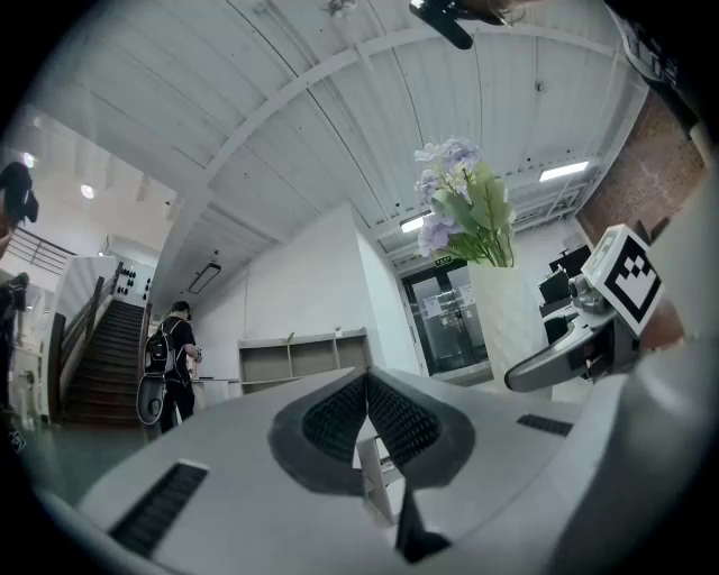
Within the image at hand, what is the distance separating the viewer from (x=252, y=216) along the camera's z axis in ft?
5.338

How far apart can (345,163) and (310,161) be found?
34.9cm

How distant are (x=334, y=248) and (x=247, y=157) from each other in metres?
1.246

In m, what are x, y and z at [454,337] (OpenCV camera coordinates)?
(1.995, 1.109, 3.355)

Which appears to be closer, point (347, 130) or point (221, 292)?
point (347, 130)

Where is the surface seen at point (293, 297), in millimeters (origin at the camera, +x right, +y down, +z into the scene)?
(-769, 116, 1813)

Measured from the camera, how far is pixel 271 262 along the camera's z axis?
2186mm

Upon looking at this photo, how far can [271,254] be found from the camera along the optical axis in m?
2.244

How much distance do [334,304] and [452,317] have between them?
299.4 centimetres

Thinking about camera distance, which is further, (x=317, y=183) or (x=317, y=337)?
(x=317, y=183)

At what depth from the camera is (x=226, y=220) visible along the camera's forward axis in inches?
67.37

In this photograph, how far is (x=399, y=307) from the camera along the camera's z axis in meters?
2.460

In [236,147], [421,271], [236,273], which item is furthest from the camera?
[421,271]

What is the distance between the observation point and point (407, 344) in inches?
85.04

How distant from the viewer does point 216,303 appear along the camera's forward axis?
106.07 inches

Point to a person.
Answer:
(170,361)

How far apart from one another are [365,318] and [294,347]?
60.2cm

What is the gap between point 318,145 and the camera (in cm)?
126.6
